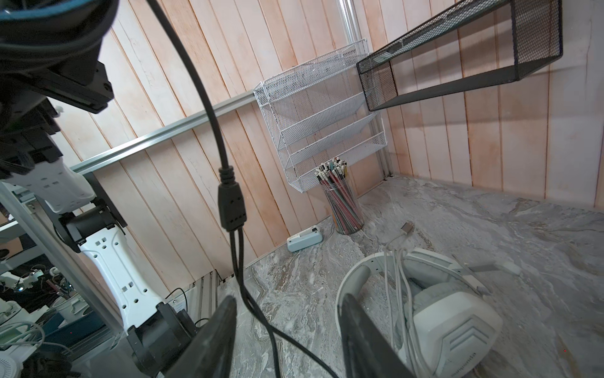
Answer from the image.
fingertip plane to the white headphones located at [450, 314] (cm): 8
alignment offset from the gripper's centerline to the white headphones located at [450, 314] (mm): 181 to the right and 134 down
